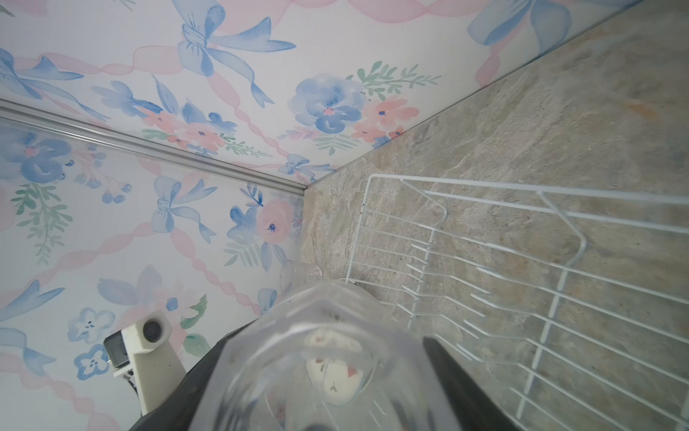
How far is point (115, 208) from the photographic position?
0.588 metres

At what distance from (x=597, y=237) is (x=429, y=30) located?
277 millimetres

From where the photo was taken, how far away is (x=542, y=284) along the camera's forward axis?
0.260m

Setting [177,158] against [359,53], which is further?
[177,158]

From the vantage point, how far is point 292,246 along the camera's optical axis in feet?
2.726

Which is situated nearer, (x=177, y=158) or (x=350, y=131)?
(x=350, y=131)

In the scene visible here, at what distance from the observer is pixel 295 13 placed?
296 millimetres

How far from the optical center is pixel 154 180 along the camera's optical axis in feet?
2.104

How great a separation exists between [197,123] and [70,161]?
0.314 metres

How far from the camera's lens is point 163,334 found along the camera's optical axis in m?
0.253

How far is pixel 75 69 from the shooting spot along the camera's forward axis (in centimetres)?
41.2

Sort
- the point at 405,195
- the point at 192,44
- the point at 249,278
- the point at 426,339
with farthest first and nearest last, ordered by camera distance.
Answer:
the point at 249,278, the point at 405,195, the point at 192,44, the point at 426,339

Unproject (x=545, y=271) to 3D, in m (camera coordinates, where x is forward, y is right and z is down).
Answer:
(0.259, 0.237, 0.056)

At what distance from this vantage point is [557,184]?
263 mm

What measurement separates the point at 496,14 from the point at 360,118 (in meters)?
0.238

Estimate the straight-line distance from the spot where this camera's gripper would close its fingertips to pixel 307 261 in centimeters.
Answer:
63.3

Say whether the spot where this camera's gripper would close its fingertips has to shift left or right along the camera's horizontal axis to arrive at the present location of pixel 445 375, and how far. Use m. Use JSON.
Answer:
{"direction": "right", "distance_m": 0.037}

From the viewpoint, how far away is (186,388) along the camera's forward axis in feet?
0.229

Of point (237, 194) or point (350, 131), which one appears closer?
point (350, 131)

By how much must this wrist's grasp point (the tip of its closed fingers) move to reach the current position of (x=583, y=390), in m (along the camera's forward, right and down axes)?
(0.129, 0.240, 0.100)

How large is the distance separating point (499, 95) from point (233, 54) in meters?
0.385

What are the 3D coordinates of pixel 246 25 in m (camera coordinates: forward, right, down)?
(0.317, -0.104, -0.235)

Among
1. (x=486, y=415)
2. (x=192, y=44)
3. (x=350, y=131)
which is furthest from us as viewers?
(x=350, y=131)

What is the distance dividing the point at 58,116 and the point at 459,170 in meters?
0.833

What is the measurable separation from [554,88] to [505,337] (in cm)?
27.6

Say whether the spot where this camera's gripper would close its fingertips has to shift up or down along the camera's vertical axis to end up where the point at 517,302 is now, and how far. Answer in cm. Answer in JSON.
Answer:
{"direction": "down", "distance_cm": 4.2}

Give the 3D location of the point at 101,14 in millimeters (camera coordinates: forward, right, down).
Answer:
(319, -297, -251)
